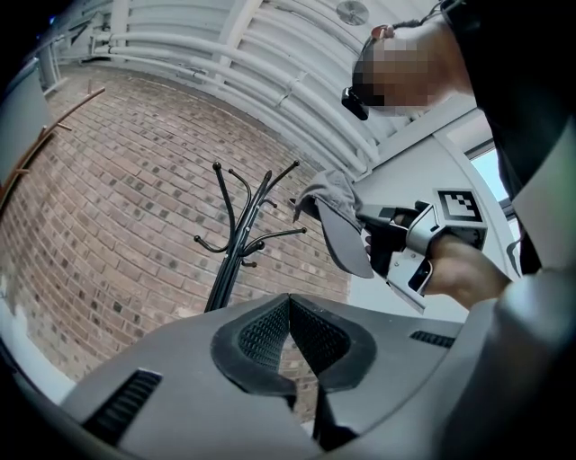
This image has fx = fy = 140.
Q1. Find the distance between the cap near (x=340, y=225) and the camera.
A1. It's 20.4 cm away.

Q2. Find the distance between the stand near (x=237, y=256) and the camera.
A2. It's 36.7 cm away.

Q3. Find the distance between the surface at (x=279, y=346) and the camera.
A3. It's 8.5 cm away.

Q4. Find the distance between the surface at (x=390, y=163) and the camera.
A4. It's 123.0 cm away.

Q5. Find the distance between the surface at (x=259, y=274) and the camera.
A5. It's 66.9 cm away.

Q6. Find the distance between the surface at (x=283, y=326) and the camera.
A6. It's 9.3 cm away.

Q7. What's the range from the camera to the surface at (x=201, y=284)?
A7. I'd estimate 51.2 cm.

